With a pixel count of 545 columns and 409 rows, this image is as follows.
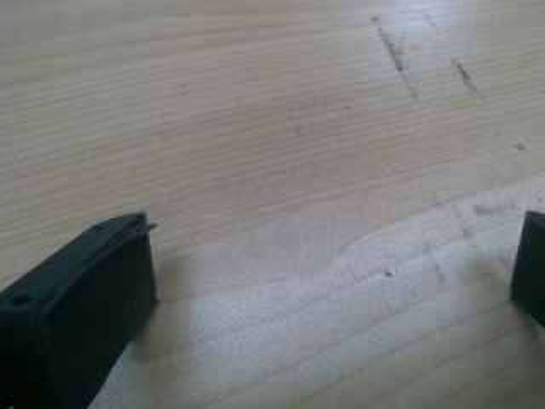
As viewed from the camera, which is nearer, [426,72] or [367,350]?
[367,350]

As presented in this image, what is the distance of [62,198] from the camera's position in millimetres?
127

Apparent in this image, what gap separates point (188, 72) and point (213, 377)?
112mm

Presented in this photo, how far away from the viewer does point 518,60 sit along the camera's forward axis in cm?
14.8

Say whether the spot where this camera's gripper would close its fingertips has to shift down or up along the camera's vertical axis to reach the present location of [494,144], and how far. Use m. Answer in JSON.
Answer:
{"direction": "up", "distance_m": 0.029}

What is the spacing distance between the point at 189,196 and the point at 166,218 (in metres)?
0.011

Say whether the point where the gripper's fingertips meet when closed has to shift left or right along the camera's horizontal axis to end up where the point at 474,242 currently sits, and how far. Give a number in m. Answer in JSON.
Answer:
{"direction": "right", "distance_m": 0.048}

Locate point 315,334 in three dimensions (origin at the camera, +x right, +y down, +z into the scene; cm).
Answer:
(1.3, 3.7, 10.5)

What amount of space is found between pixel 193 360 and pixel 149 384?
0.015m

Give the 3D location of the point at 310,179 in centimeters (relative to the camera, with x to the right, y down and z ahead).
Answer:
(1.3, -0.8, 12.6)

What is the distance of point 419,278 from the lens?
110 millimetres

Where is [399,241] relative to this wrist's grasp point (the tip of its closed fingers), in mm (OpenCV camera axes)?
(24, 4, 3)

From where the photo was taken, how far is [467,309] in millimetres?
105

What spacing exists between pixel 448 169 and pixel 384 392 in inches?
2.95

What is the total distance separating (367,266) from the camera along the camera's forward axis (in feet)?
0.369

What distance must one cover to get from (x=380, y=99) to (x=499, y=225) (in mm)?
62

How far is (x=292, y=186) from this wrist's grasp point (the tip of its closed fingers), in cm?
2.1

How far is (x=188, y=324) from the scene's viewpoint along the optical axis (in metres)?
0.108

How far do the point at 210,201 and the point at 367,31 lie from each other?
0.102 m

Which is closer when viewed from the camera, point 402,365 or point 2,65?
point 402,365

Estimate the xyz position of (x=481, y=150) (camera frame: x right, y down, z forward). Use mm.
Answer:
(74, -19, 126)

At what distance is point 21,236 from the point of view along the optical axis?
122mm

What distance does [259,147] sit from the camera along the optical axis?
0.435 ft

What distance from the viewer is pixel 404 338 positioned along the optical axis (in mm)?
103

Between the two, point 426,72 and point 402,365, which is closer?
point 402,365
